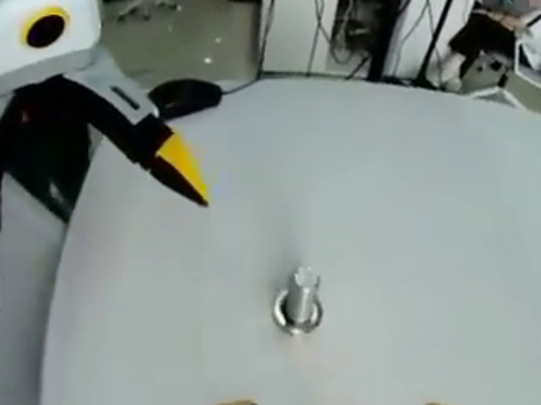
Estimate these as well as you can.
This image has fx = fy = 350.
| nearer to lens (the spot at pixel <143, 33> / the spot at pixel <231, 358>) | The spot at pixel <231, 358>. |
| direct distance the large bolt at <299, 302>–the spot at pixel <365, 268> | 8.9 cm. |
| depth at the large bolt at <299, 302> | 22.9 cm. |
| measured depth of the spot at pixel <438, 315> | 25.9 cm. |
| sensor-to-spot at pixel <126, 154> distance | 21.8 cm. |
| depth of the spot at pixel <533, 250> | 30.8 cm. |
